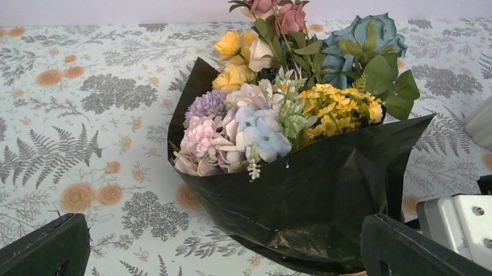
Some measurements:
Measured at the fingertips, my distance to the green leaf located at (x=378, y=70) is 0.348 metres.
